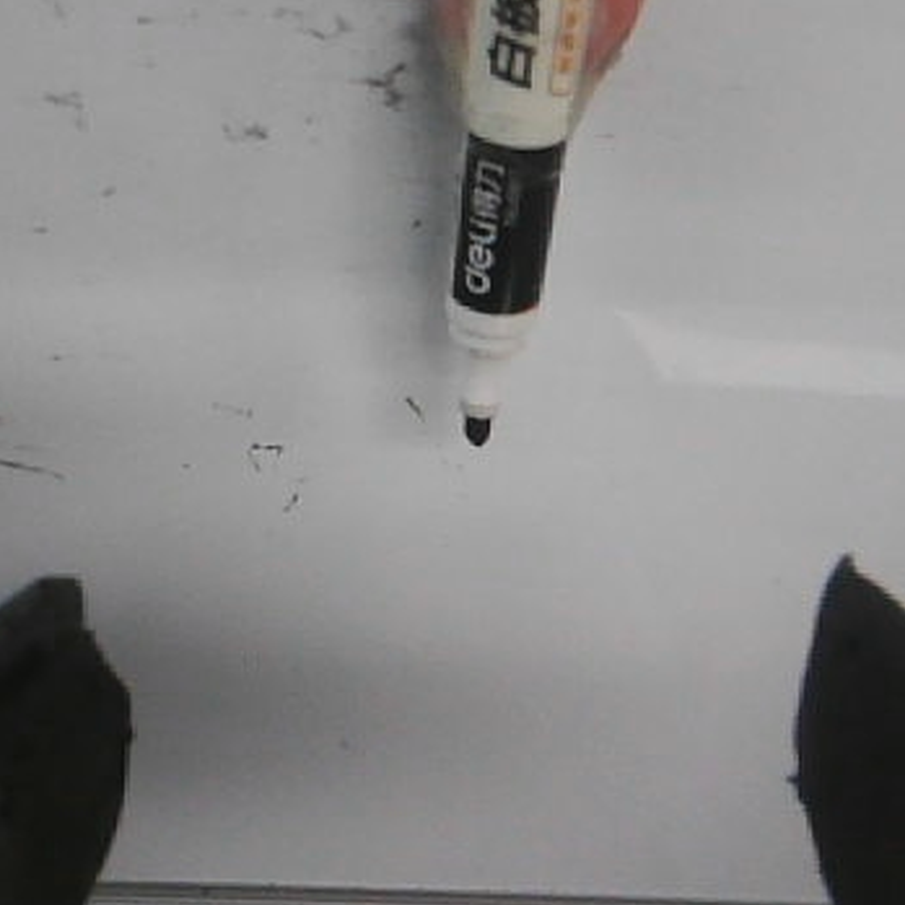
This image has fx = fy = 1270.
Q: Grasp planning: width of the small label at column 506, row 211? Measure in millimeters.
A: 13 millimeters
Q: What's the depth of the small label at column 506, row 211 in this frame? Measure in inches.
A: 7.0 inches
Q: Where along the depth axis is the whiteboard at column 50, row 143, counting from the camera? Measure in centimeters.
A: 20.2 centimeters
